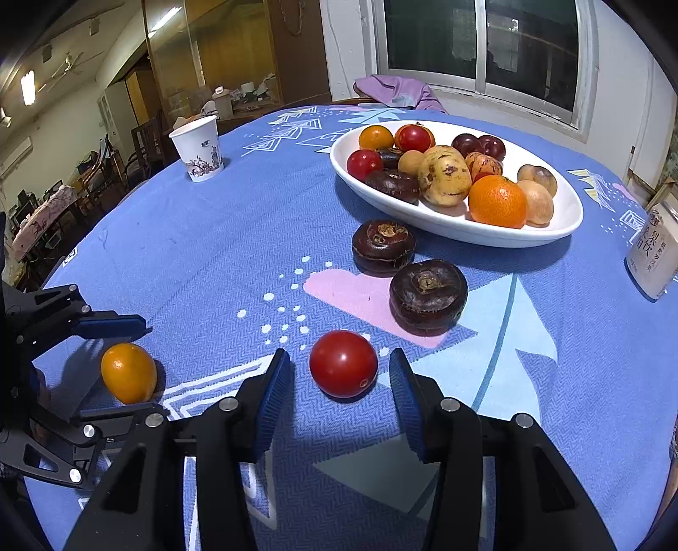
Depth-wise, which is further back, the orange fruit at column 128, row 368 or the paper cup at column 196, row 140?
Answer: The paper cup
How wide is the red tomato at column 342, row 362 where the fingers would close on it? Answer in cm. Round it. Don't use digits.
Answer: Three centimetres
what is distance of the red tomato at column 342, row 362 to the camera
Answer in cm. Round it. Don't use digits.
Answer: Ten centimetres
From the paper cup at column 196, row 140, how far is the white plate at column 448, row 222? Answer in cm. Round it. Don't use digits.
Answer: Thirty-two centimetres
